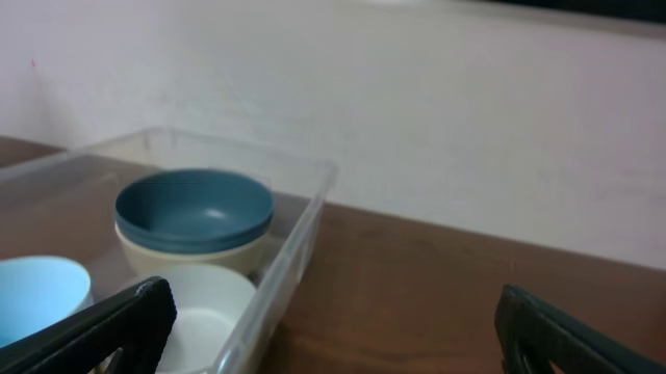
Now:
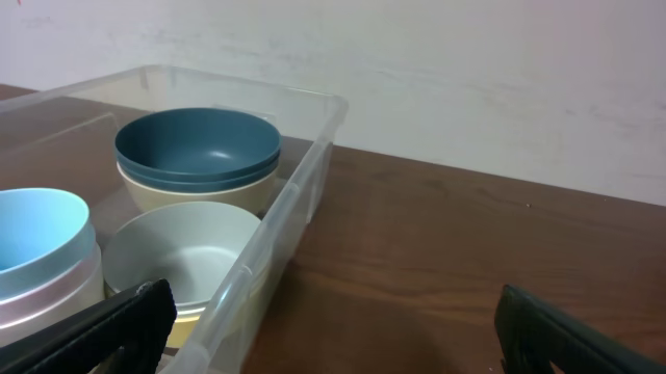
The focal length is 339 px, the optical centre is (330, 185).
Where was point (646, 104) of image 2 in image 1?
[616, 169]
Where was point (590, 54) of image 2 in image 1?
[561, 124]
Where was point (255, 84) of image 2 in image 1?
[252, 148]
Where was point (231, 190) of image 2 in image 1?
[225, 252]
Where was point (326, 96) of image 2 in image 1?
[318, 160]
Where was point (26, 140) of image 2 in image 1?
[30, 204]
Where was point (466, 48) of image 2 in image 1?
[449, 116]
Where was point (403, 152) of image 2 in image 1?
[392, 210]
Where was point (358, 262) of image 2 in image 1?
[347, 325]
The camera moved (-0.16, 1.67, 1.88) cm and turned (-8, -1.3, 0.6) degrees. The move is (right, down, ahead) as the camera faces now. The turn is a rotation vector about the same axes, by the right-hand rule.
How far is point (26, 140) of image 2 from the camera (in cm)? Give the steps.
Match in image 1: (30, 204)
Lens distortion: small
Without the rotation = (30, 204) rotated by (8, 1.3, -0.6) degrees = (43, 160)
Disparity in y = 160 − 140 = 20 px
Pixels from centre = 160 − 185 = -25 px
Depth = (focal length × move down − pixels from centre × move ahead) ÷ disparity = (339 × 1.67 − (-25) × 1.88) ÷ 20 = (566.13 − (-47)) ÷ 20 = 613.13 ÷ 20 = 30.7 cm
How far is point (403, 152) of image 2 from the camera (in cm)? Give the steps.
Match in image 1: (392, 210)
Lens distortion: small
Without the rotation = (392, 210) rotated by (8, 1.3, -0.6) degrees = (400, 162)
Disparity in y = 162 − 152 = 10 px
Pixels from centre = 162 − 185 = -23 px
Depth = (focal length × move down − pixels from centre × move ahead) ÷ disparity = (339 × 1.67 − (-23) × 1.88) ÷ 10 = (566.13 − (-43.24)) ÷ 10 = 609.37 ÷ 10 = 60.9 cm
